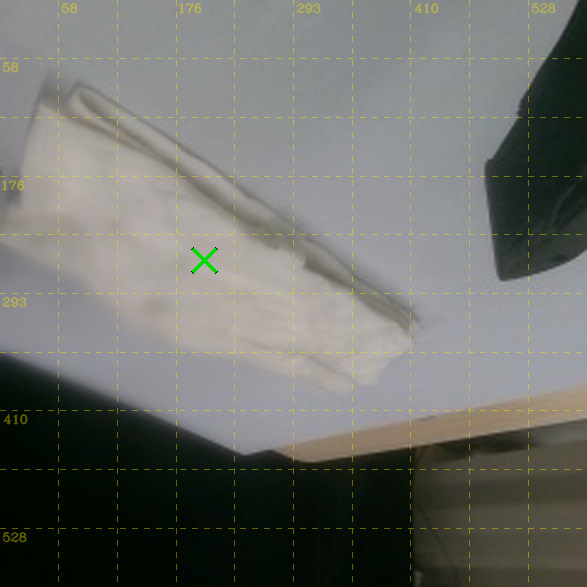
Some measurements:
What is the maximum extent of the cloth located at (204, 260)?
259mm
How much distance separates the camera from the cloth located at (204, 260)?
314mm
